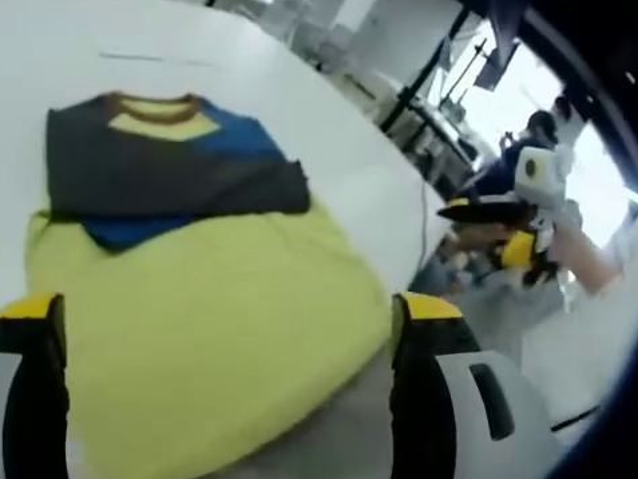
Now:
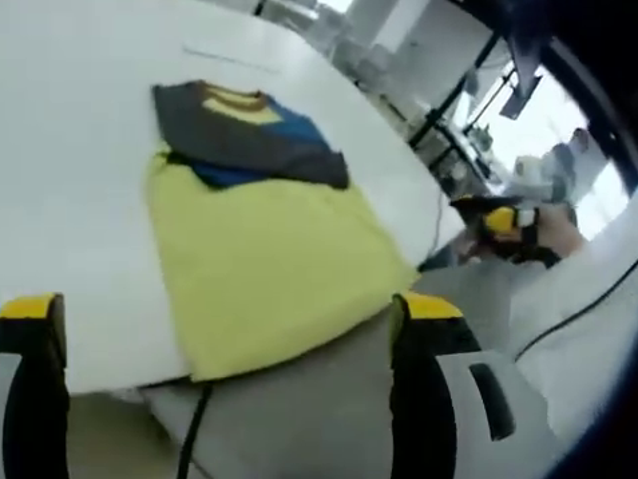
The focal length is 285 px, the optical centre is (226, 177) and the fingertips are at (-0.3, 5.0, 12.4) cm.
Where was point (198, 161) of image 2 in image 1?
[91, 214]
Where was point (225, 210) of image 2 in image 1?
[129, 281]
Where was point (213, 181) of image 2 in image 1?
[112, 240]
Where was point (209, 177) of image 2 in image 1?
[107, 235]
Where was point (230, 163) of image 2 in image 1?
[137, 209]
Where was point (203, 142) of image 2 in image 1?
[100, 184]
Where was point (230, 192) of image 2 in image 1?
[137, 251]
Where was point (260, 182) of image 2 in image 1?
[181, 228]
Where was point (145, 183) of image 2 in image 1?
[23, 258]
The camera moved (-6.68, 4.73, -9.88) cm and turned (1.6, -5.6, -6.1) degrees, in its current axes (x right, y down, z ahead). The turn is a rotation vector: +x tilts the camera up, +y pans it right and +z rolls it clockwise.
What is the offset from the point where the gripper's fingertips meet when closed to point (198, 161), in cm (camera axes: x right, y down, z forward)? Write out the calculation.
Match in image 1: (91, 214)
Lens distortion: too large to triangulate
Depth: about 34.2 cm
Right of the camera = (x - centre x) * depth / focal length = (198 - 226) * 34.2 / 285 = -3.4 cm
Down from the camera = (y - centre y) * depth / focal length = (161 - 177) * 34.2 / 285 = -1.9 cm
From the fingertips = (right, down, depth) - fingertips = (-3.4, -1.9, 34.2) - (-0.3, 5.0, 12.4) = (-3.1, -6.9, 21.8) cm
Is that point where the fingertips would close? no
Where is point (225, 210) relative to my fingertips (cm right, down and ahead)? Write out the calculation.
Match in image 1: (129, 281)
Lens distortion: too large to triangulate
Depth: about 31.1 cm
Right of the camera = (x - centre x) * depth / focal length = (225 - 226) * 31.1 / 285 = -0.1 cm
Down from the camera = (y - centre y) * depth / focal length = (210 - 177) * 31.1 / 285 = 3.6 cm
From the fingertips = (right, down, depth) - fingertips = (-0.1, 3.6, 31.1) - (-0.3, 5.0, 12.4) = (0.2, -1.4, 18.7) cm
Is that point where the fingertips would close? no
